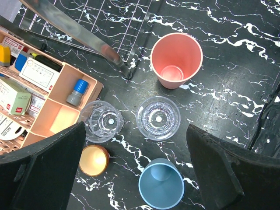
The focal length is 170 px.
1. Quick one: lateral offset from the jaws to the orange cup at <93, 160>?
Left 9.1 cm
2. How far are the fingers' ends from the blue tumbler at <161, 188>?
Approximately 26.5 cm
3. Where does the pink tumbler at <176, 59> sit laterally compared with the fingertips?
Right 8.9 cm
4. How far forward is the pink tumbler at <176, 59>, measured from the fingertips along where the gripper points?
Approximately 24.2 cm
